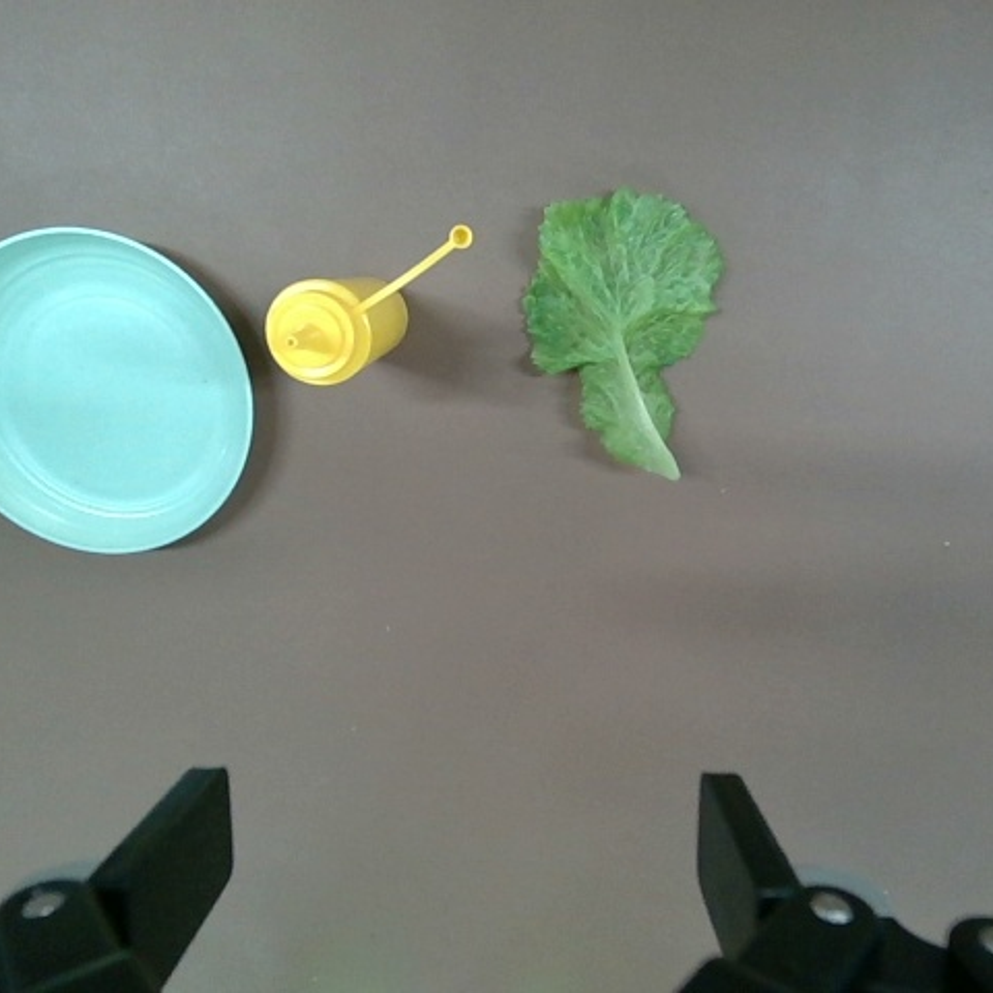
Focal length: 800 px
teleop check: sideways distance from claw to the green lettuce leaf at (617, 301)? 2.7 inches to the right
How far forward is the mint-green plate at (89, 392), measured from the fingertips along where the gripper points? 13.8 inches
Report the horizontal and vertical correction that brings the gripper in line with the mint-green plate at (89, 392). 10.2 inches to the left, then 3.5 inches up
How much do I need to move up or down, in my own frame, to center the gripper on the green lettuce leaf at (617, 301)? 5.5 inches up
How far from the camera would you say the green lettuce leaf at (617, 301) is? 18.5 inches
